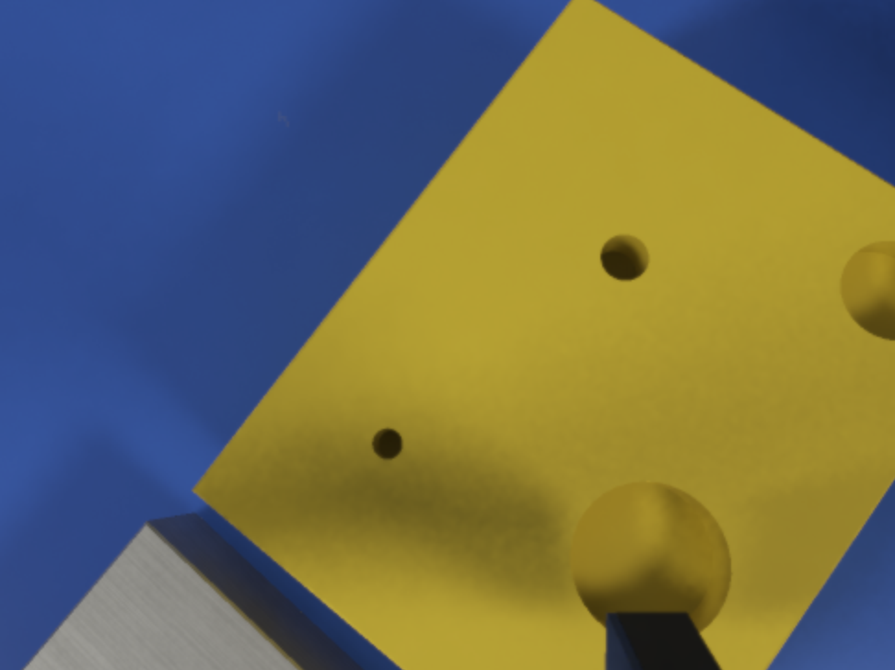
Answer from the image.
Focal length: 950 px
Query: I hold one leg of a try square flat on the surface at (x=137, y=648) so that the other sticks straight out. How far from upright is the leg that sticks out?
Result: about 0°
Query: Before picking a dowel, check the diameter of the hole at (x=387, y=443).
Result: about 0.2 inches
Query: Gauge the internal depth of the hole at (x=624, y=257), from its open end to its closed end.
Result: about 0.5 inches
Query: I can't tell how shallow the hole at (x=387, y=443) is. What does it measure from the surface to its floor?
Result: about 0.4 inches
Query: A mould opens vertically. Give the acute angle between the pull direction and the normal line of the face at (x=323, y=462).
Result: about 0°
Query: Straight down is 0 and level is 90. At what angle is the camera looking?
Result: about 8°
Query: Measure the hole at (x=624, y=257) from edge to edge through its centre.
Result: about 0.3 inches
